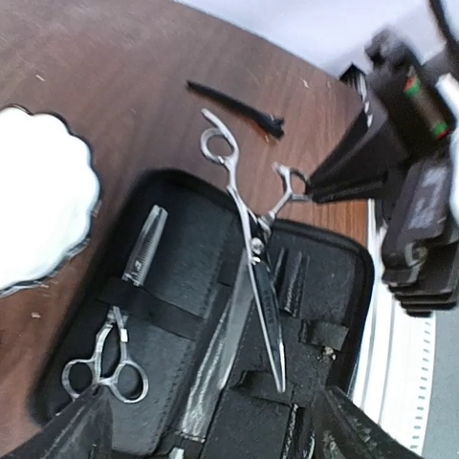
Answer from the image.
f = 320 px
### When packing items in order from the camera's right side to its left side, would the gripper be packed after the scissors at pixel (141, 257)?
No

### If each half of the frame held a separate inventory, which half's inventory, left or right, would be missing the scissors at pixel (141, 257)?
Right

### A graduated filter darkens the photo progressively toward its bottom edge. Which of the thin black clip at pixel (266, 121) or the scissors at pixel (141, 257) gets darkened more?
The scissors

